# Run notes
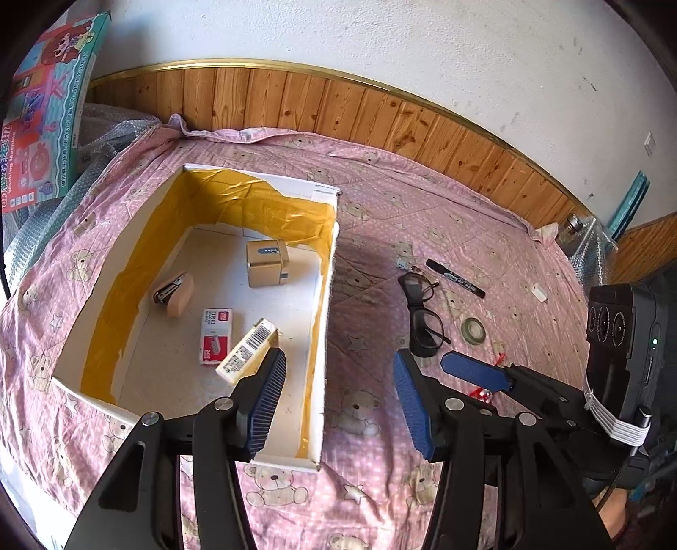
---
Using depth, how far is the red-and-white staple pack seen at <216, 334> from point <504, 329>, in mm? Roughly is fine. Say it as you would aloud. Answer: Four hundred seventy-three millimetres
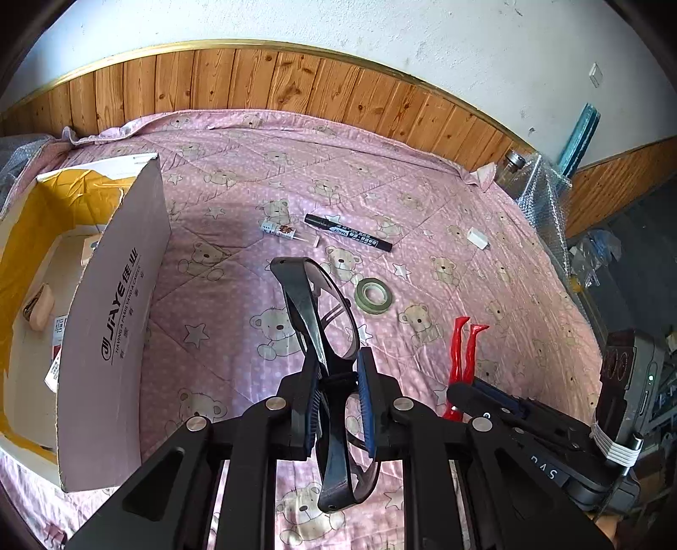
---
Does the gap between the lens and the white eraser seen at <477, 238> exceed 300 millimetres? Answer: Yes
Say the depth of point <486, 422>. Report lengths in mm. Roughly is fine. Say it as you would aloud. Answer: Sixty-three millimetres
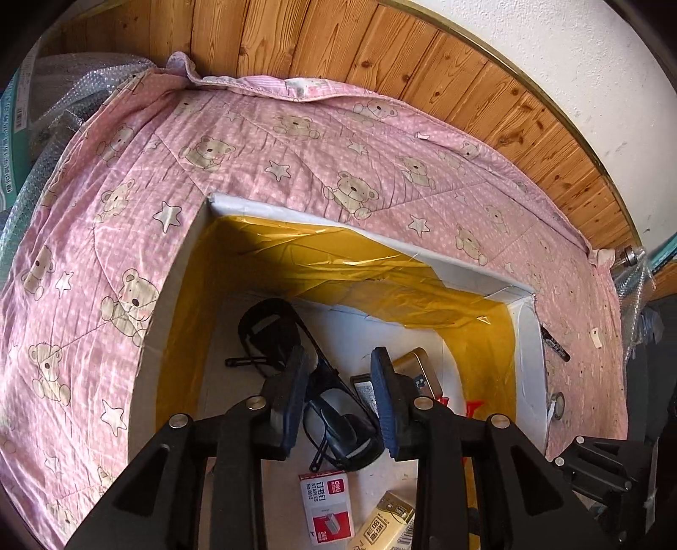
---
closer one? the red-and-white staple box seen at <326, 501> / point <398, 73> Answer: The red-and-white staple box seen at <326, 501>
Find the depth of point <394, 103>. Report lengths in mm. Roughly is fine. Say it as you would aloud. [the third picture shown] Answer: Three hundred twenty-four millimetres
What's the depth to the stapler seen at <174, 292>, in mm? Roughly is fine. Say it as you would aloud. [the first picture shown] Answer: Two hundred sixty-nine millimetres
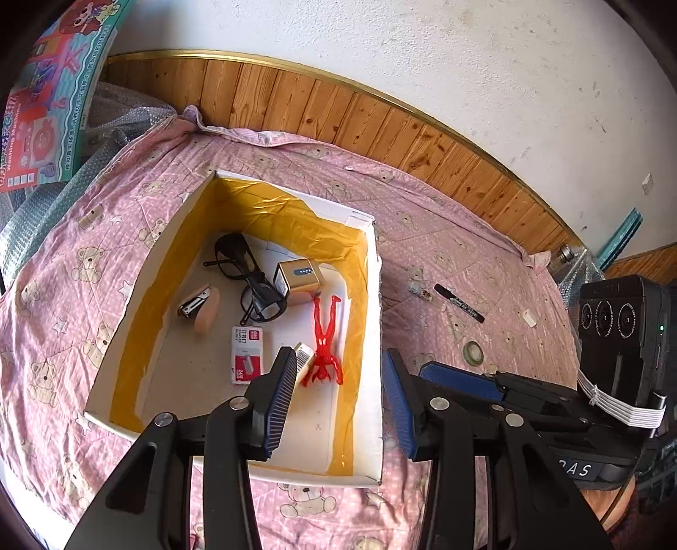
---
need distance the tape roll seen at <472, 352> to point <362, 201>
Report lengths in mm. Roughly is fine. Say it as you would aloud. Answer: Three hundred eighty-five millimetres
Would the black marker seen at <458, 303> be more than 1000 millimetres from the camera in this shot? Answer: No
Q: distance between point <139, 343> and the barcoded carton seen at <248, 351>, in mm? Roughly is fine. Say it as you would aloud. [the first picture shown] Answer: One hundred fifty-five millimetres
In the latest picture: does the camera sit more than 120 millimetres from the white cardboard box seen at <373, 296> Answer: Yes
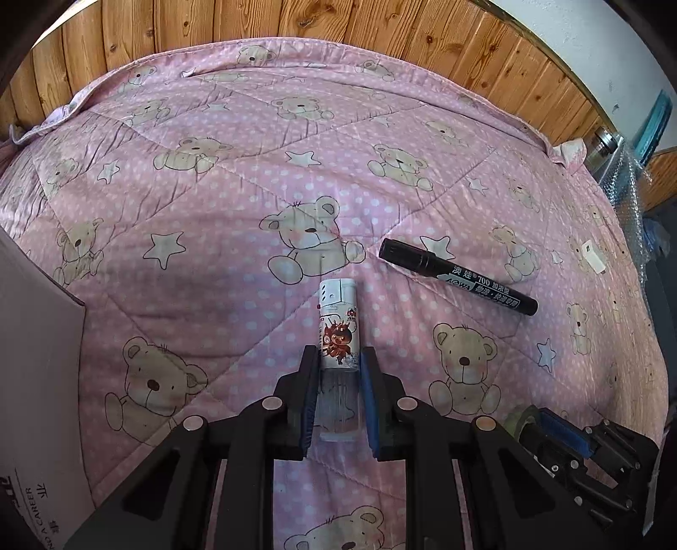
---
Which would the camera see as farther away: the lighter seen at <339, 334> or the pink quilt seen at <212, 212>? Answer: The pink quilt
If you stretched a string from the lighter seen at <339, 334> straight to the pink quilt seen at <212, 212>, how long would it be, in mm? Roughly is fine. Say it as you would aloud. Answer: One hundred nine millimetres
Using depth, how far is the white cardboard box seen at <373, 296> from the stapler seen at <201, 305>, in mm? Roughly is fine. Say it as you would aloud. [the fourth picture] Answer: One hundred ninety-eight millimetres
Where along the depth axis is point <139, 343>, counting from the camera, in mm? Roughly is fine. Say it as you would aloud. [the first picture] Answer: Two hundred forty-one millimetres
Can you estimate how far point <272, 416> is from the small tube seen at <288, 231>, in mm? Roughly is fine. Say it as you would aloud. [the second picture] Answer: Two hundred ninety-one millimetres
